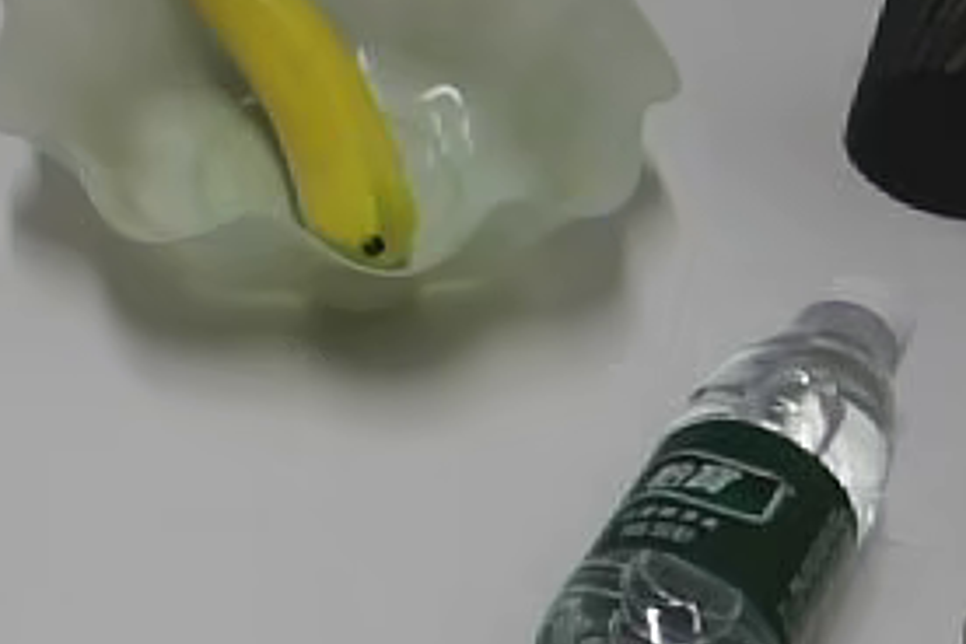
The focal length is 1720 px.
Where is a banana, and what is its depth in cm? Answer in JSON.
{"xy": [341, 155], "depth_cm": 51.3}
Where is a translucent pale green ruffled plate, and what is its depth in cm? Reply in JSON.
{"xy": [512, 57], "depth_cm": 59.3}
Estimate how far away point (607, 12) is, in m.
0.566
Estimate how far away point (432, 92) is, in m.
0.607
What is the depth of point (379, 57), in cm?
61.0
